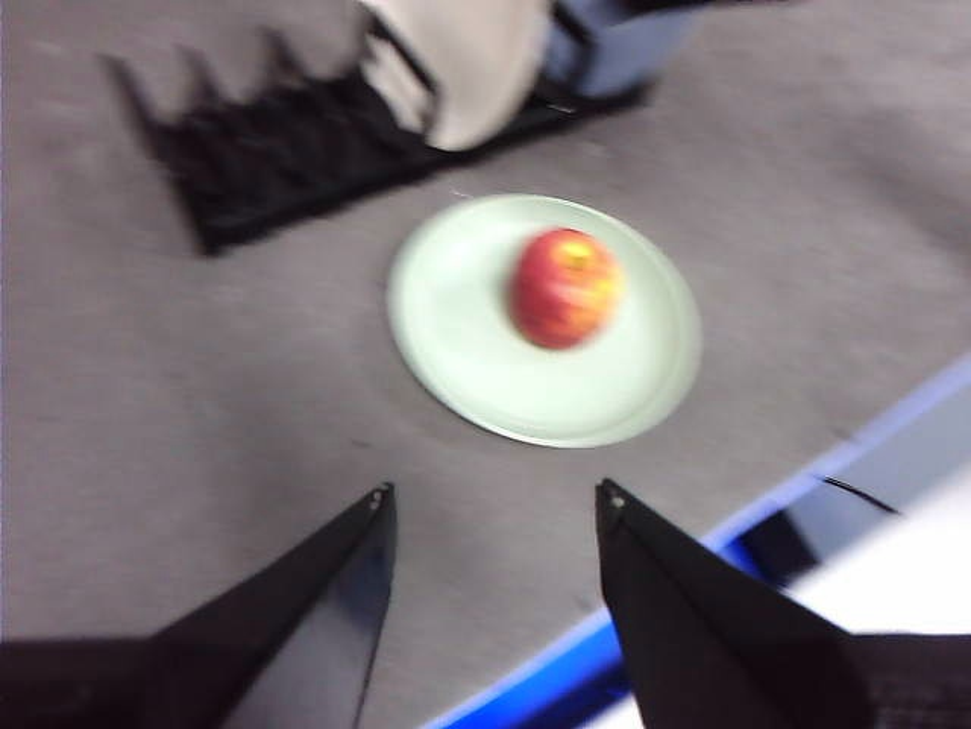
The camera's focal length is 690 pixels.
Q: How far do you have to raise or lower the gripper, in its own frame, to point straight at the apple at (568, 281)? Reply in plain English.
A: The TCP, moving up or down in the gripper's own frame to center on the apple at (568, 281), needs to go 30 mm down.
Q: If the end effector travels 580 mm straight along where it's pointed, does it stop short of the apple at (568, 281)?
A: no
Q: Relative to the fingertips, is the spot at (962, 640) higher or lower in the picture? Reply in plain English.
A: In the picture, the spot at (962, 640) appears lower than the fingertips.
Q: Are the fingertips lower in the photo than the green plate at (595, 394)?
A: Yes.
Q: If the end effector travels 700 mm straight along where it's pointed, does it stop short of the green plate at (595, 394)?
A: no
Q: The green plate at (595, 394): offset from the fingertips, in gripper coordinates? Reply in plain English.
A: Move the gripper 65 mm to the right, 106 mm down and 306 mm forward.
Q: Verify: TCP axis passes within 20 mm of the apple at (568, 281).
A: no
